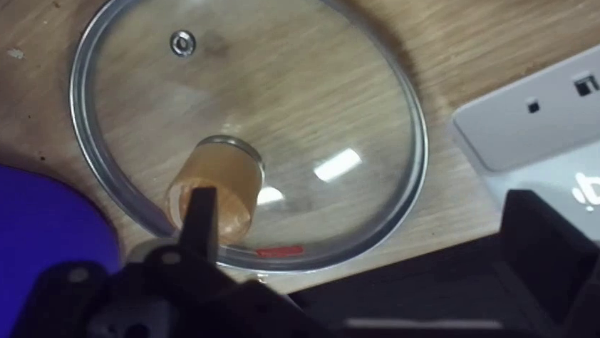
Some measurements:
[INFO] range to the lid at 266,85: 230 mm
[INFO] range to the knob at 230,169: 207 mm
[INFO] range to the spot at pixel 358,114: 229 mm
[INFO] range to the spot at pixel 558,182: 165 mm
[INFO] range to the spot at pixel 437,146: 233 mm
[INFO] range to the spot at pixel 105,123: 261 mm
